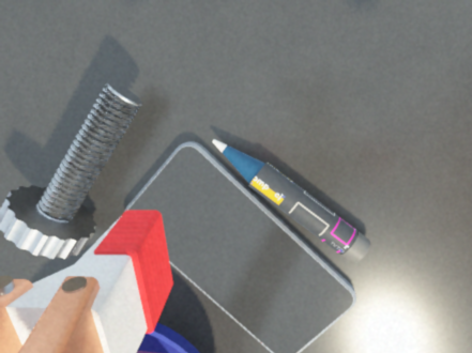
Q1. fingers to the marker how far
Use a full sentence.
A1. The separation between the fingertips and the marker measures 10.0cm.

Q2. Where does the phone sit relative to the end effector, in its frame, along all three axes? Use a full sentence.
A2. Relative to the jaws and in their own frame, the phone is 3.6cm left, 6.9cm down and 9.7cm forward.

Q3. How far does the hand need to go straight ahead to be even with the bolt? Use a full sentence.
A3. For the fingertips to be even with the bolt, the arm must advance 9.0cm.

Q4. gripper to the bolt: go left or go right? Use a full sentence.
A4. Aligning the TCP with the bolt requires a shift to the left.

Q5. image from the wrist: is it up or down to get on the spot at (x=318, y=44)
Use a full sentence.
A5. To line up on the spot at (x=318, y=44), the camera view shows the gripper should go up.

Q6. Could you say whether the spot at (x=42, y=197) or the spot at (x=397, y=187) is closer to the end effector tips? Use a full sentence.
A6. Comparing the spot at (x=42, y=197) with the spot at (x=397, y=187), the fingertips are nearer to the spot at (x=397, y=187).

